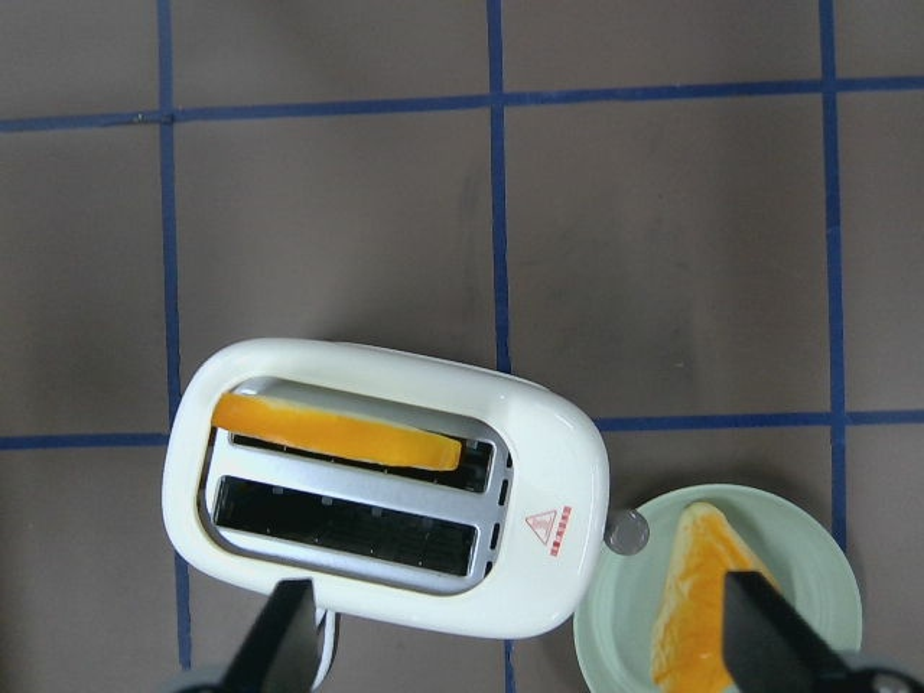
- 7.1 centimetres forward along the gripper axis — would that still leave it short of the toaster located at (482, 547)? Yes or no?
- yes
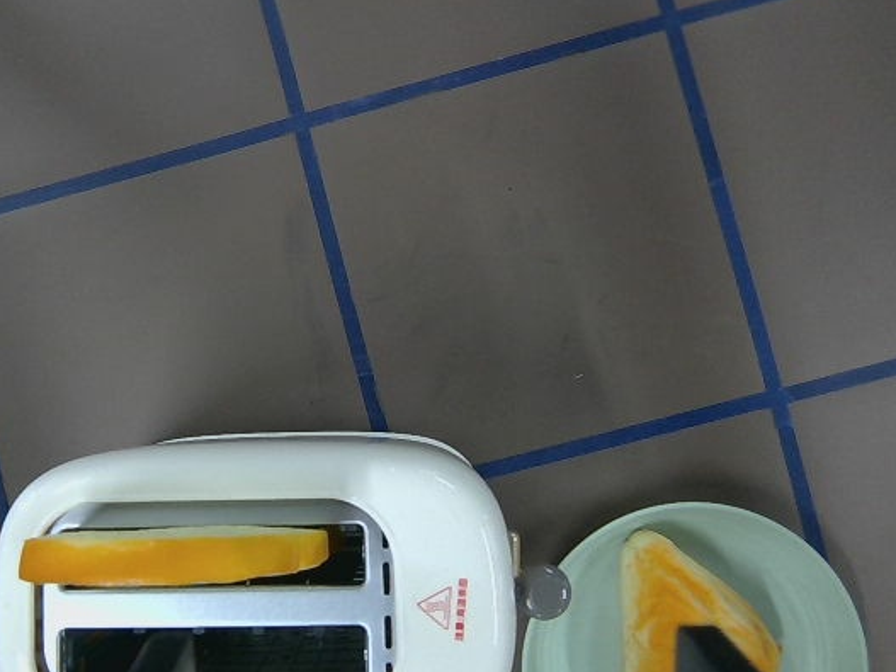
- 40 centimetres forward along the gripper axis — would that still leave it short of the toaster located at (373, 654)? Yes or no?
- no
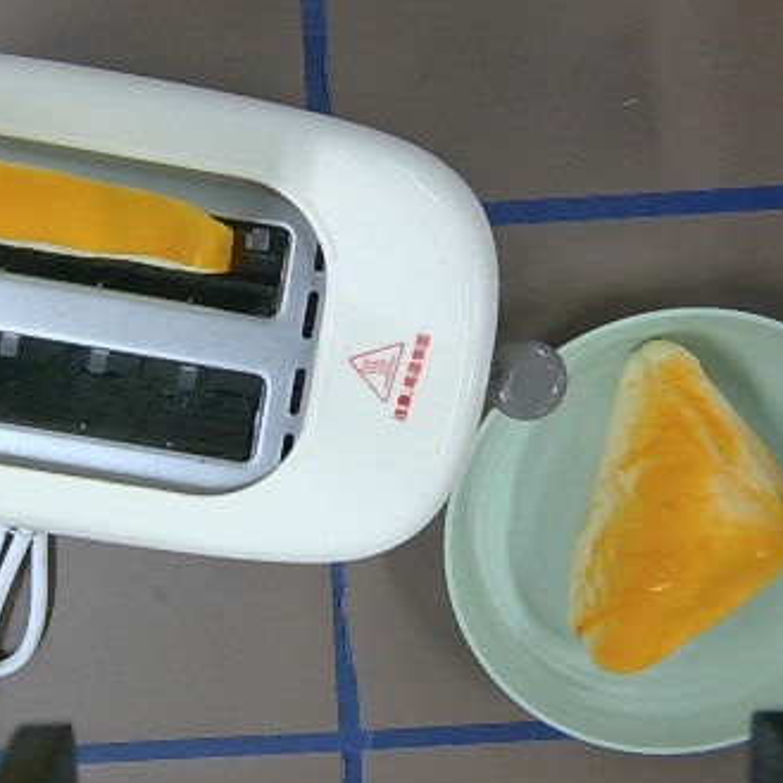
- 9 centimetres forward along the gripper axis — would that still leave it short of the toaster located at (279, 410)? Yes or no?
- yes
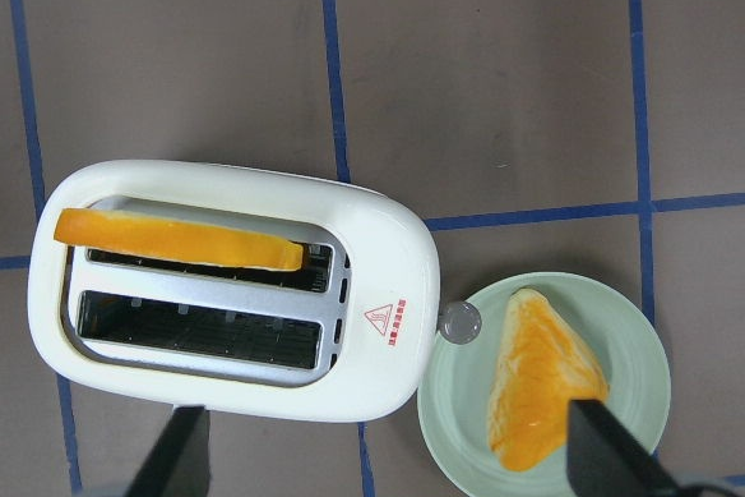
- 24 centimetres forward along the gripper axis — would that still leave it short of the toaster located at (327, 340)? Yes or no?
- no
